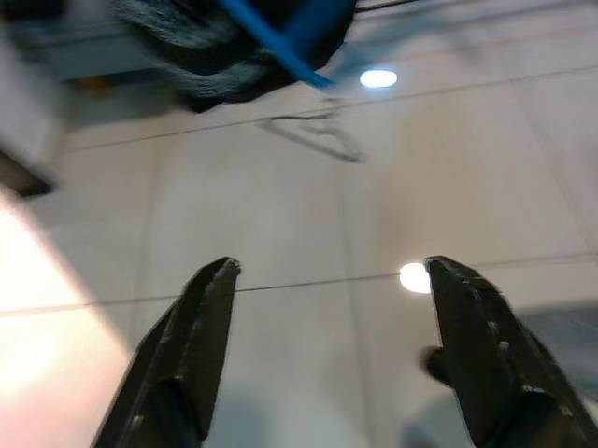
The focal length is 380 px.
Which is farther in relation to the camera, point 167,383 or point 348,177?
point 348,177

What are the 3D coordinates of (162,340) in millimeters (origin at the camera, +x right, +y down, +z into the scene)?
(-27, 24, 74)

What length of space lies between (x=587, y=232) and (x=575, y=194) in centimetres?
9.6

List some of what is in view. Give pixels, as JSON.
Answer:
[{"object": "thin wire hanger", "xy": [313, 135]}]

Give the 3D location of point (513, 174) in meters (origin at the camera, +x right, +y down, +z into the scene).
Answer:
(0.521, -0.113, 0.916)

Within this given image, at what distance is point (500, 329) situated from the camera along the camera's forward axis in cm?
7.7

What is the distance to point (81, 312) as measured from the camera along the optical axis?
91.7 centimetres

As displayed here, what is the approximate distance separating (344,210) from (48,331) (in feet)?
2.573

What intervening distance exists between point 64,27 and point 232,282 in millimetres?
1110

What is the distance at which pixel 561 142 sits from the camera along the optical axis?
934 millimetres

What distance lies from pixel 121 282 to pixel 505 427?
99.0 centimetres

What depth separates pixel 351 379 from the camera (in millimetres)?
792

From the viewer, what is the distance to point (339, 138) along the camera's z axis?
1.050 m

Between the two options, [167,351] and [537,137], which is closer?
[167,351]

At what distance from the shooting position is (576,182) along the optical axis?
0.883m

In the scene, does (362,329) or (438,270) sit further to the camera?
(362,329)

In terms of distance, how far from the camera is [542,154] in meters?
0.924

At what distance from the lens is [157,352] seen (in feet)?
0.231
